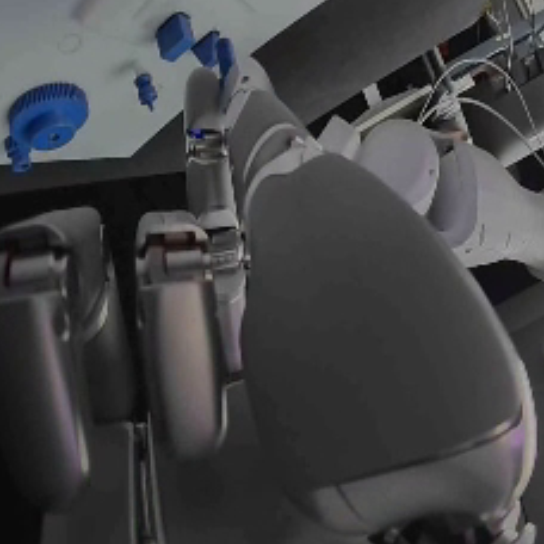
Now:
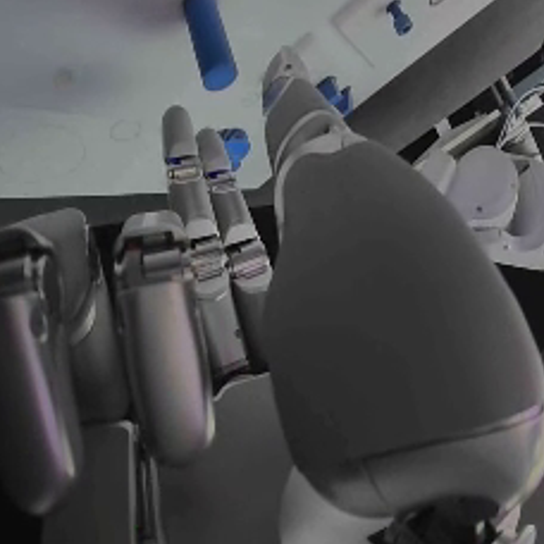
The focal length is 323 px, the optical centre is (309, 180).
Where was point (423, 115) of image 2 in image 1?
[338, 80]
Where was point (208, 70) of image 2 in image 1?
out of view
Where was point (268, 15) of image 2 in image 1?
out of view
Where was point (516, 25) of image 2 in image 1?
out of view
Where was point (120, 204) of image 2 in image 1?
out of view
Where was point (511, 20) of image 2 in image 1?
out of view
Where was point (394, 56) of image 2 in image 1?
out of view
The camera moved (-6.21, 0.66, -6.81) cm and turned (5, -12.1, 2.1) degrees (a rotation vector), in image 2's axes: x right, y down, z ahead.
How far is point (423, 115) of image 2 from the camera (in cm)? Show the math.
In image 1: (338, 80)
Lens distortion: too large to triangulate
Depth ≈ 59.5 cm
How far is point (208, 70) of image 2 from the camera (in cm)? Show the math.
In image 1: out of view, so can't triangulate
Depth ≈ 12.6 cm
